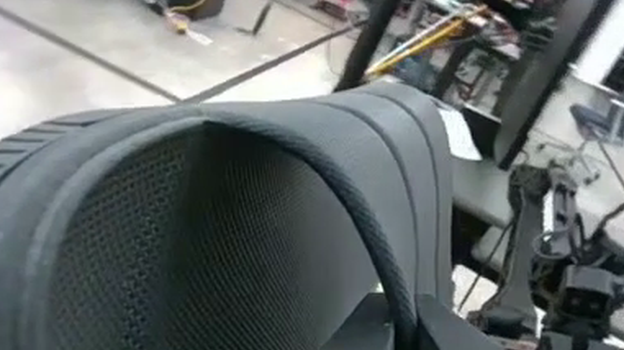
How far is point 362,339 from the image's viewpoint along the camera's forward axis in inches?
3.12

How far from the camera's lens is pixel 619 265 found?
52.4 centimetres

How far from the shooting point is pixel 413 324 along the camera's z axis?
8.8cm

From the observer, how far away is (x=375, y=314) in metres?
0.090
